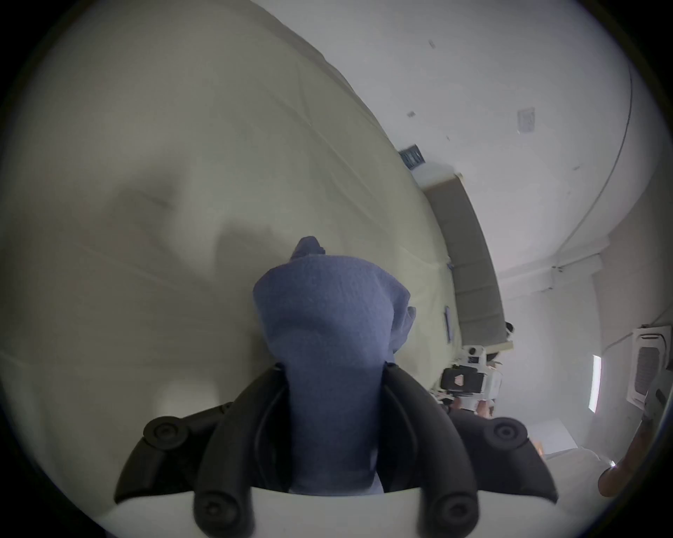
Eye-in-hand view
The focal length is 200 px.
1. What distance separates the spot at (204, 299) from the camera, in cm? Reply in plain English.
Estimated at 10.5 centimetres.
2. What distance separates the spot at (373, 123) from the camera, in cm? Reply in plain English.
Estimated at 59.9 centimetres.
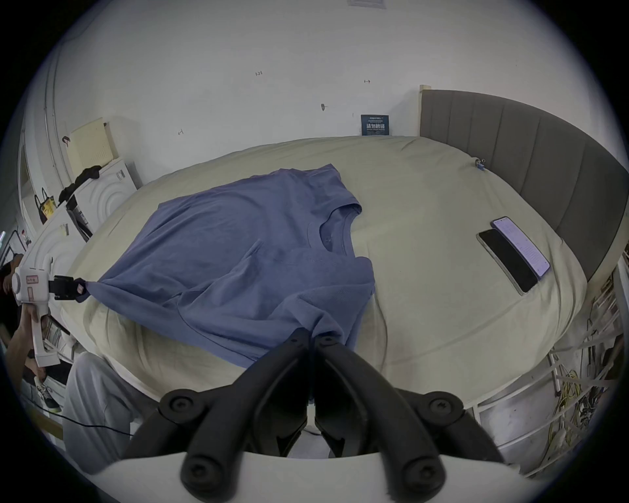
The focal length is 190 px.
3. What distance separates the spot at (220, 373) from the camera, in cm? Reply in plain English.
Estimated at 15.9 centimetres.
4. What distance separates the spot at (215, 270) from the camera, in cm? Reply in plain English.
Estimated at 26.4 centimetres.
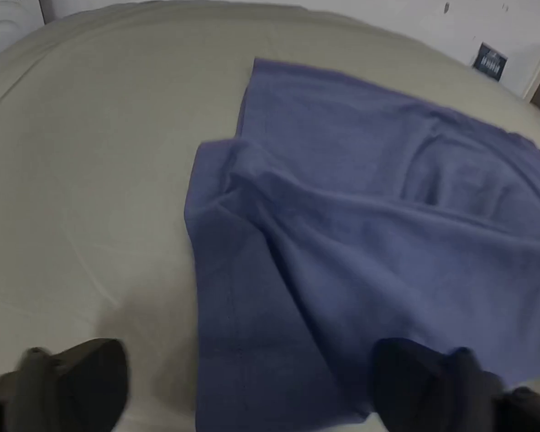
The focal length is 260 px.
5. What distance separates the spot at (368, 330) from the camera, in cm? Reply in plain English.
Estimated at 11.4 centimetres.
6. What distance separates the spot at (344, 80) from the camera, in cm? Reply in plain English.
Estimated at 27.0 centimetres.
